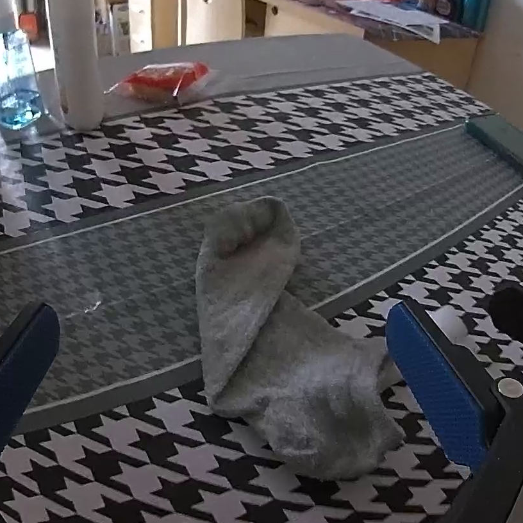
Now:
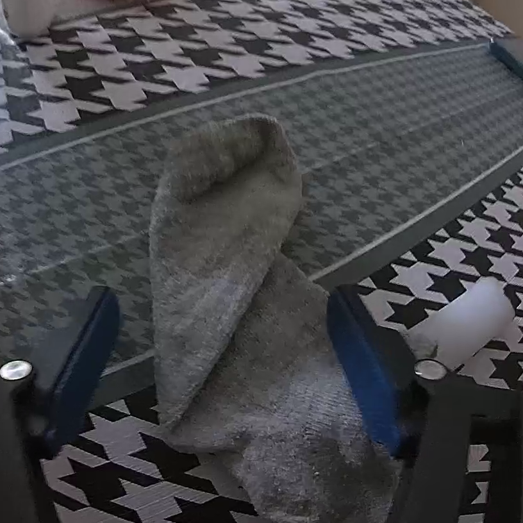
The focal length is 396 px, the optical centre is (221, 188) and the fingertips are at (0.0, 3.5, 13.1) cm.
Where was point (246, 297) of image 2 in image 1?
[263, 315]
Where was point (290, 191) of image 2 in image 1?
[292, 248]
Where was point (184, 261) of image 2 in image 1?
[221, 295]
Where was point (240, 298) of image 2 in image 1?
[259, 315]
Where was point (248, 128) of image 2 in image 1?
[263, 206]
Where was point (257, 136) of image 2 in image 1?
[269, 211]
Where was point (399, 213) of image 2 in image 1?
[376, 265]
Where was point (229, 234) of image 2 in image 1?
[251, 276]
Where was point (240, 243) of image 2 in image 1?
[258, 281]
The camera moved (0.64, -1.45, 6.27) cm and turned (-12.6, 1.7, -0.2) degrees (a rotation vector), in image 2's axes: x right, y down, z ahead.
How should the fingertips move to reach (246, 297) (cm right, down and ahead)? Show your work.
Match in image 1: (263, 315)
Lens distortion: small
Without the rotation = (263, 315) rotated by (12.6, -1.7, 0.2) degrees = (249, 224)
Shift in y = 224 - 297 = -73 px
Pixels from centre = 224 - 188 = 36 px
Depth = (focal length * move down - pixels from centre * move ahead) / shift = (396 * (-1.45) - 36 * 6.27) / (-73) = (-574.2 - 225.72) / (-73) = -799.92 / (-73) = 11.0 cm
Right of the camera = (x - centre x) * depth / focal length = (246 - 221) * 11.0 / 396 = 0.7 cm
Down from the camera = (y - centre y) * depth / focal length = (297 - 188) * 11.0 / 396 = 3.0 cm
Offset = (right, down, depth) - fingertips = (0.7, 3.0, 11.0) - (0.0, 3.5, 13.1) = (0.7, -0.5, -2.1) cm
Between the fingers? yes
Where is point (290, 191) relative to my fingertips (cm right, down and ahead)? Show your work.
Match in image 1: (292, 248)
Lens distortion: small
Without the rotation = (292, 248) rotated by (12.6, -1.7, 0.2) degrees = (279, 161)
Shift in y = 161 - 191 = -30 px
Pixels from centre = 161 - 188 = -27 px
Depth = (focal length * move down - pixels from centre * move ahead) / shift = (396 * (-1.45) - (-27) * 6.27) / (-30) = (-574.2 - (-169.29)) / (-30) = -404.91 / (-30) = 13.5 cm
Right of the camera = (x - centre x) * depth / focal length = (290 - 221) * 13.5 / 396 = 2.4 cm
Down from the camera = (y - centre y) * depth / focal length = (191 - 188) * 13.5 / 396 = 0.1 cm
Offset = (right, down, depth) - fingertips = (2.4, 0.1, 13.5) - (0.0, 3.5, 13.1) = (2.4, -3.4, 0.4) cm
Between the fingers? no
